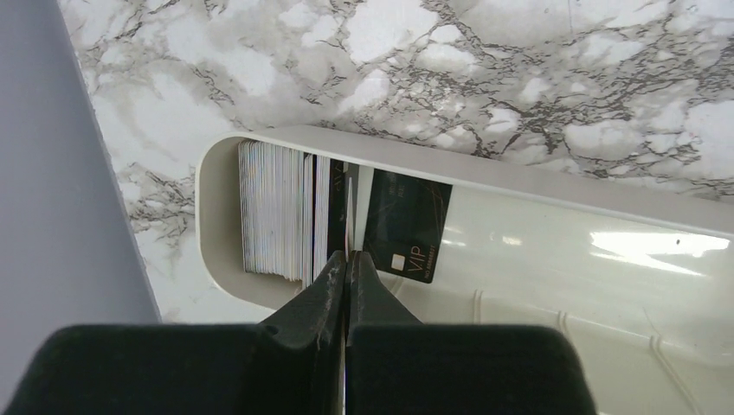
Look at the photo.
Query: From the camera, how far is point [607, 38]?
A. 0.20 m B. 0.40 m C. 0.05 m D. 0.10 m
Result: A.
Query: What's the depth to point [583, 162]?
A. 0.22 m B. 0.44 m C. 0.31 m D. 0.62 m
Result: A.
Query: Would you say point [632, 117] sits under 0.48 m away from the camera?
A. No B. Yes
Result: B.
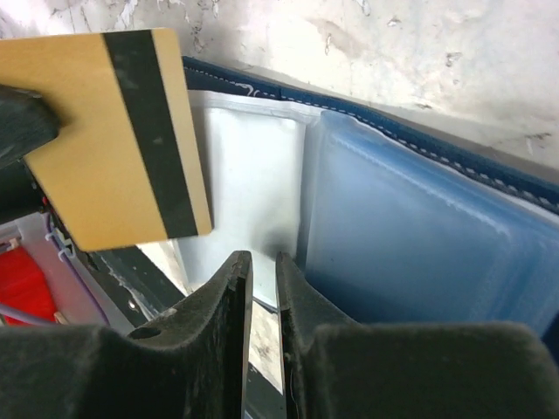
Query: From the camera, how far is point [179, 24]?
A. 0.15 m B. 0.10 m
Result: A.
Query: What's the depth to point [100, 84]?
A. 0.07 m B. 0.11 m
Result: B.
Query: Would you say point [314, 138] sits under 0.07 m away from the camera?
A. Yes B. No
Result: B.
